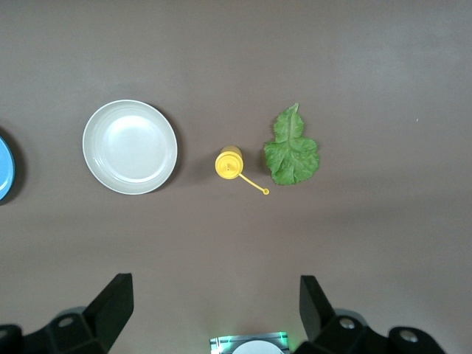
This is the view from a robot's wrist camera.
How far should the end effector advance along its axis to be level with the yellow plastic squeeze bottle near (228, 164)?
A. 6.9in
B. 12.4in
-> B. 12.4in
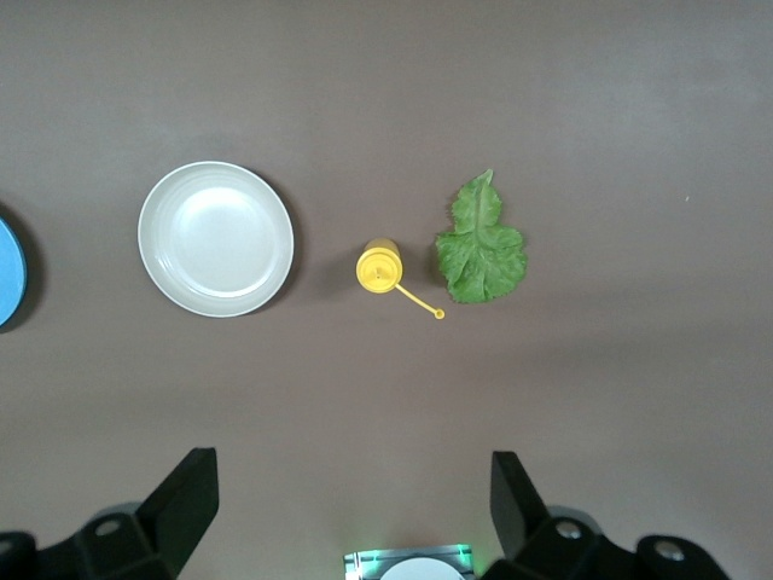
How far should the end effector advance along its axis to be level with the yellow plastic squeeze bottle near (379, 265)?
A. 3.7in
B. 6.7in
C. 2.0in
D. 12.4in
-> D. 12.4in
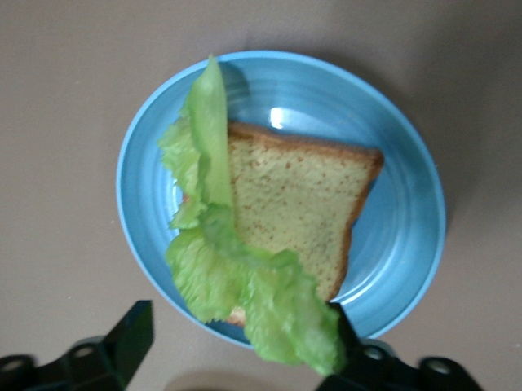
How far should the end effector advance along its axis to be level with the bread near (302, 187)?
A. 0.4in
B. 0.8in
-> B. 0.8in
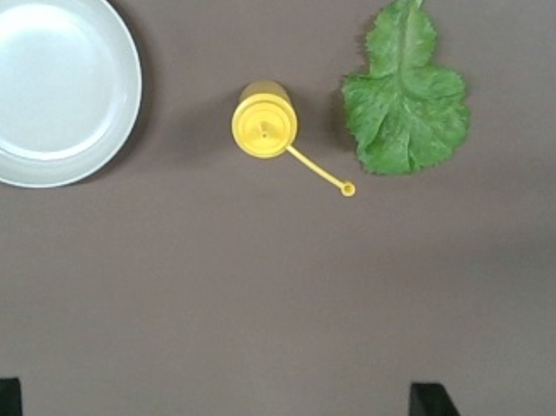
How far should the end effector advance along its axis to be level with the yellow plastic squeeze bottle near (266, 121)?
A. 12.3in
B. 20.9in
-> A. 12.3in
